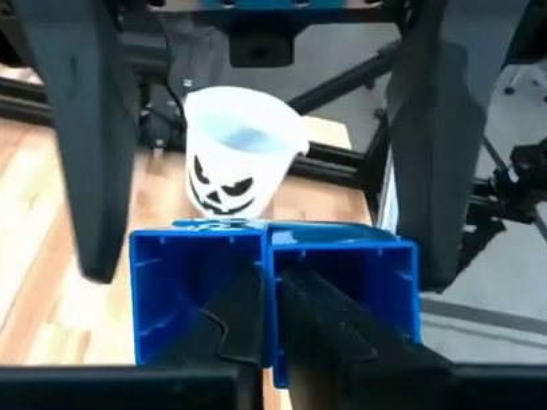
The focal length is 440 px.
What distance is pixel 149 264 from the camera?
0.362 feet

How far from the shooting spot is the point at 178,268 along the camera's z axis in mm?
128

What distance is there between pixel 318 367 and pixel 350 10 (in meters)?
0.102

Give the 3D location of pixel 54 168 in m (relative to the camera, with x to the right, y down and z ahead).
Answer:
(-0.281, -0.047, 0.532)

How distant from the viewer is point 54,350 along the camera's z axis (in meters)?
0.365

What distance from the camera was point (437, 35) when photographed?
9.9cm

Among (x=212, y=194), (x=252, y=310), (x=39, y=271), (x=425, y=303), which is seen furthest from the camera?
(x=425, y=303)

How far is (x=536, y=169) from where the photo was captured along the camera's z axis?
2.178 ft

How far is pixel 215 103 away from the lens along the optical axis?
0.535m

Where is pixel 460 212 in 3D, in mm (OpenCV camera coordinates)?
(39, 2, 94)

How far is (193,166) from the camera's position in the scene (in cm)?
51.2

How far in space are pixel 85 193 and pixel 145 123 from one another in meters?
0.540

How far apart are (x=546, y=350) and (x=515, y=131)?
6.165 feet

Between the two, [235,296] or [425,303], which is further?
[425,303]

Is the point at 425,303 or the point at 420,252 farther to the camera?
the point at 425,303

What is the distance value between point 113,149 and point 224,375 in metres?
0.077

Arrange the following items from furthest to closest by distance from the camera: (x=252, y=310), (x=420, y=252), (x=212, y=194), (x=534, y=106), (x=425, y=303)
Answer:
1. (x=534, y=106)
2. (x=425, y=303)
3. (x=212, y=194)
4. (x=420, y=252)
5. (x=252, y=310)

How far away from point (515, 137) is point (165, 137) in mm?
3089

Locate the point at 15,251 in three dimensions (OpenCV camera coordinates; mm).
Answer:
(-268, 48, 426)

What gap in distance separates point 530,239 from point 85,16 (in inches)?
100.68

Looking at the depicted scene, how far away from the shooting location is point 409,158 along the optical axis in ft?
0.355

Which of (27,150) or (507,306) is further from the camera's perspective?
(507,306)

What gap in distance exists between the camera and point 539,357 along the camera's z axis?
5.564 feet
